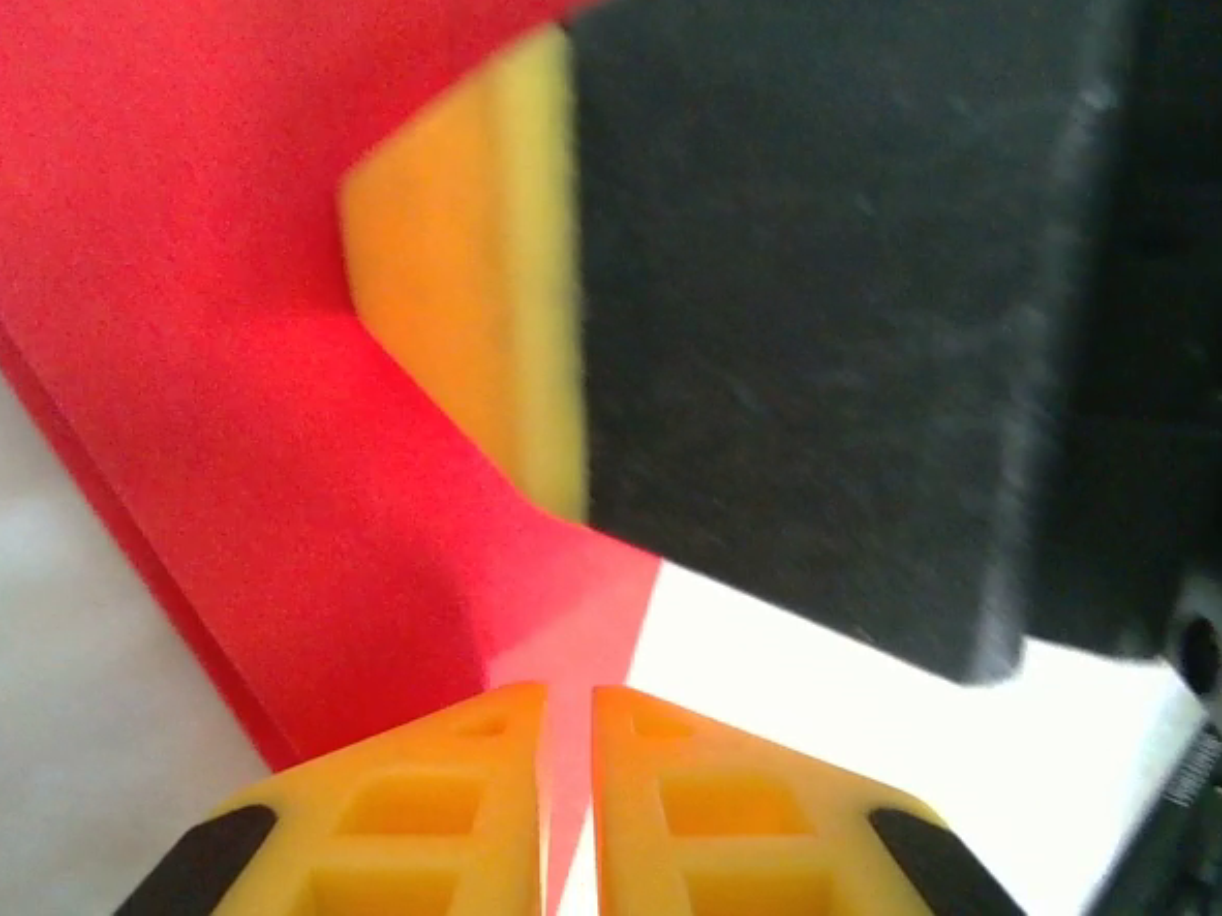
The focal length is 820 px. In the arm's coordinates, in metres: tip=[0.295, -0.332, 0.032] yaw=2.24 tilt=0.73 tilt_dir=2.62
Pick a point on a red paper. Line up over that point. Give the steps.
Red paper: at (170, 234)
Spot straight below the gripper: (491, 668)
Gap right in the picture ≈ -0.034 m
Gap up in the picture ≈ 0.055 m
Picture right, in the arm's axes = (cos(yaw), sin(yaw)) = (cos(2.24), sin(2.24)) = (-0.620, 0.784)
Picture up, in the arm's axes = (-sin(yaw), cos(yaw)) = (-0.784, -0.620)
Move = gap right · picture right + gap up · picture up = -0.034 · (-0.620, 0.784) + 0.055 · (-0.784, -0.620) = (-0.022, -0.061) m
Goal = tip + move = (0.295, -0.332) + (-0.022, -0.061) = (0.273, -0.393) m
Distance to move = √((-0.022)² + (-0.061)²) = 0.065 m
Lined up before moving (within 0.02 m)? 0.065 ≥ 0.02, so no
